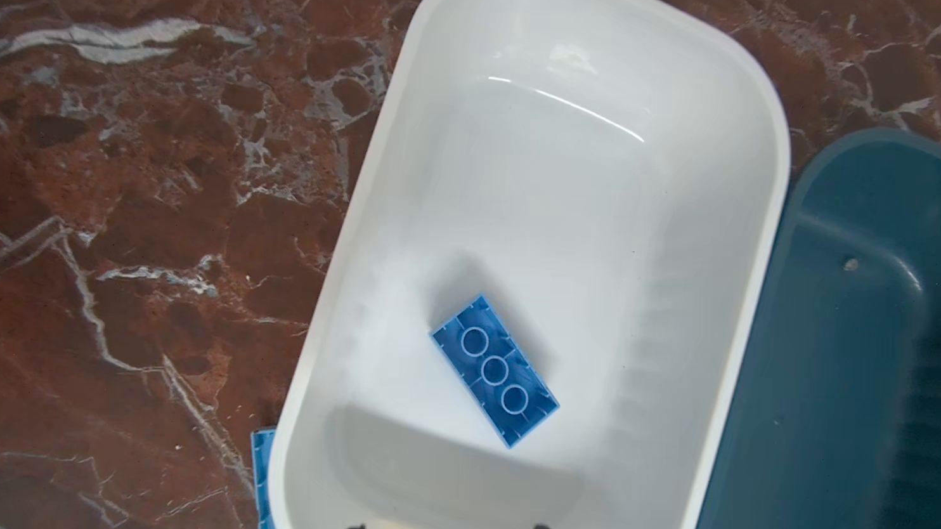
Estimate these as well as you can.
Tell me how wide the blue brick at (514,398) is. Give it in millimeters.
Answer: 30 millimeters wide.
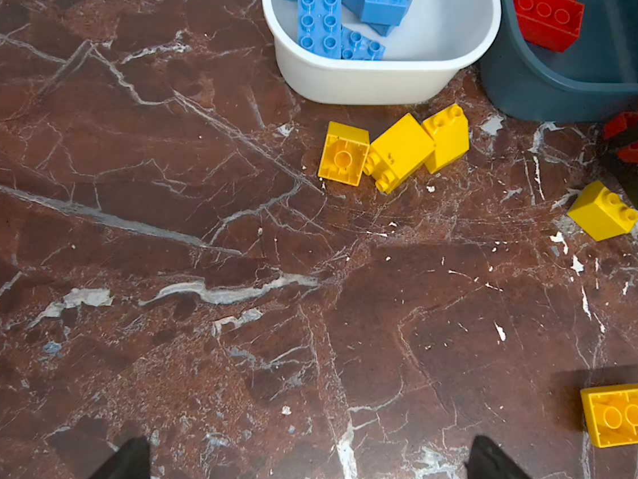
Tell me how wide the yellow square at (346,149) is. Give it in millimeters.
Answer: 31 millimeters wide.
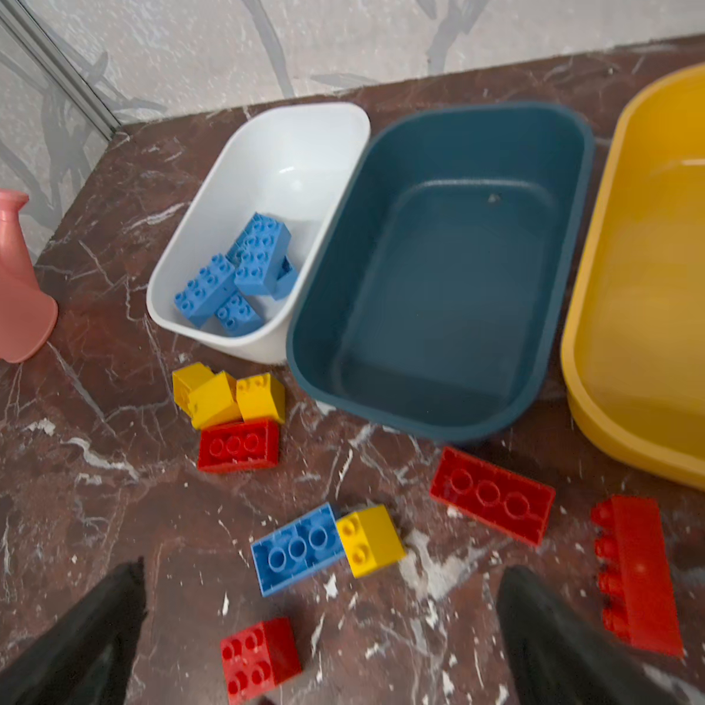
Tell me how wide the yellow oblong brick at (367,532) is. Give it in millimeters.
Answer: 35 millimeters wide.
